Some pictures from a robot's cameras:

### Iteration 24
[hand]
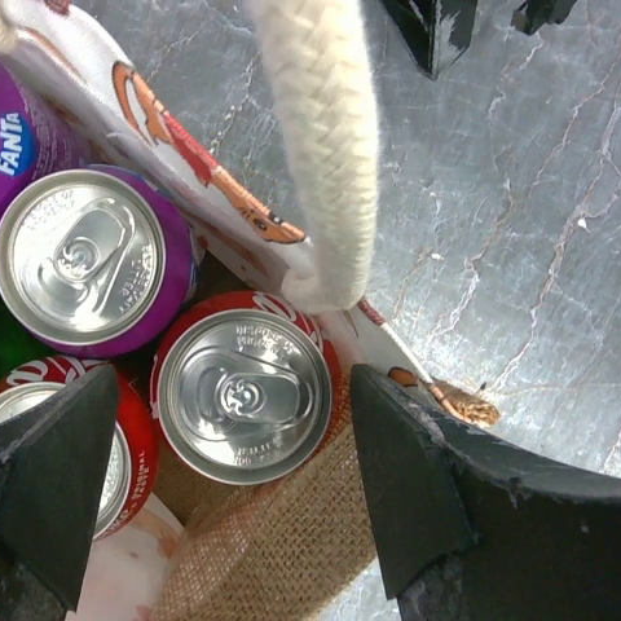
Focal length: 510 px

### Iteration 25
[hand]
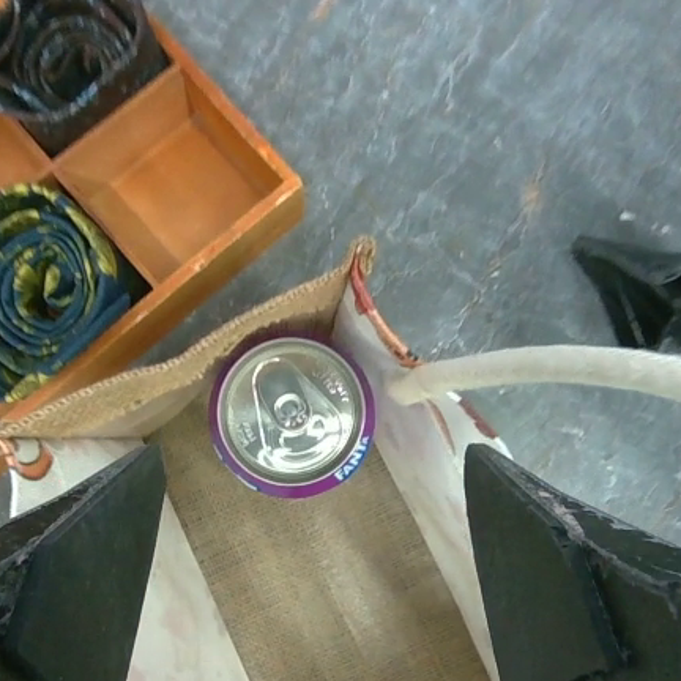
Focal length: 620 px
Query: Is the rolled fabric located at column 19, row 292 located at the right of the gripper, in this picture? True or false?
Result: False
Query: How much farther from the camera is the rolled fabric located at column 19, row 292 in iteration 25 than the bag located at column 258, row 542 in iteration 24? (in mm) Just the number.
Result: 161
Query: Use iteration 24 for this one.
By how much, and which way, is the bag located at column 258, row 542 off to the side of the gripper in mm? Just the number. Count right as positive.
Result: 7
